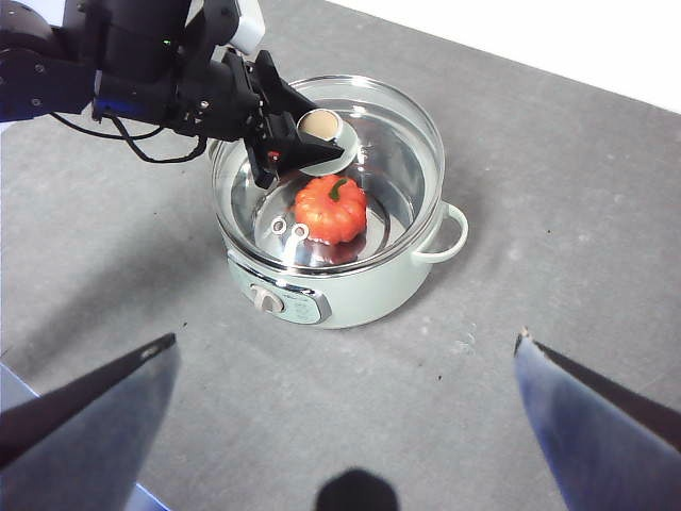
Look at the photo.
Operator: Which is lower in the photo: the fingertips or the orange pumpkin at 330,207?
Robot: In the photo, the fingertips appear lower than the orange pumpkin at 330,207.
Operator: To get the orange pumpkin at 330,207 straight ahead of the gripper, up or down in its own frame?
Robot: Move down.
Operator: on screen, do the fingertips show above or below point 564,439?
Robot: The fingertips appear above point 564,439 in the photo.
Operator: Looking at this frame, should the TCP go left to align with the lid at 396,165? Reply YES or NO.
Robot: NO
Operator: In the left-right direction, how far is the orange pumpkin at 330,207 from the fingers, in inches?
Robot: Just about 0.7in left.
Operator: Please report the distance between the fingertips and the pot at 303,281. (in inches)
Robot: It's 12.4in.
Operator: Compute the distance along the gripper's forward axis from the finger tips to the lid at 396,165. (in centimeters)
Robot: Around 42.5cm to go.
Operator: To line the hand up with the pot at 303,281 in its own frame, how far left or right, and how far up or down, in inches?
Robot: The gripper should go 1.6in left and 4.4in down.
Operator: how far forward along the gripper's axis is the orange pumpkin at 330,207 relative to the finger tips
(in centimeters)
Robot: 37.8cm in the pointing direction.
